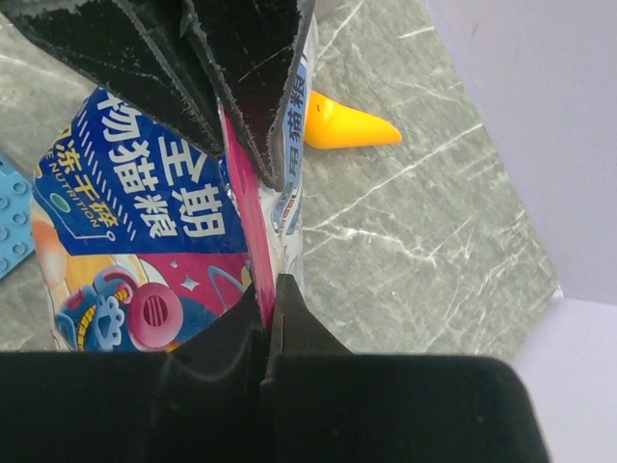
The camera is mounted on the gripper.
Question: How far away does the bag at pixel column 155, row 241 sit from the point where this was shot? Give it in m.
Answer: roughly 0.188 m

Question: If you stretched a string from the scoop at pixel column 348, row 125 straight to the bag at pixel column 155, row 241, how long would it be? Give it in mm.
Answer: roughly 265 mm

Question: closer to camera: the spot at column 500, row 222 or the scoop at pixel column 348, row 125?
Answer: the scoop at pixel column 348, row 125

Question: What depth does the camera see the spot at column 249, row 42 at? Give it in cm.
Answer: roughly 7.4 cm

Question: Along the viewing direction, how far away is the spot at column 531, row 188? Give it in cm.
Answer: roughly 63.1 cm

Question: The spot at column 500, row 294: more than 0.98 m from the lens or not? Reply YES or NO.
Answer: NO

